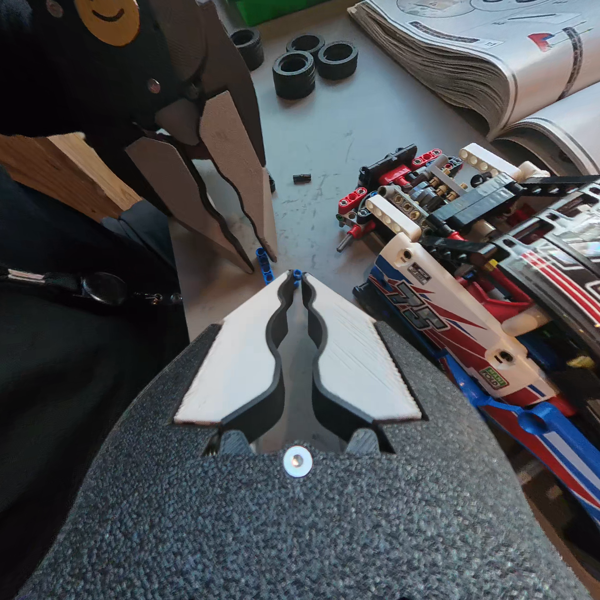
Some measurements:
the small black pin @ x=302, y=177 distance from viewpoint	220 mm
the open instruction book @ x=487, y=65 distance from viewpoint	193 mm
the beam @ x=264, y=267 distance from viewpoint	191 mm
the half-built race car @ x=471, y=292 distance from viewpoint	126 mm
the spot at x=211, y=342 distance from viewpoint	86 mm
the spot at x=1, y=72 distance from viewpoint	165 mm
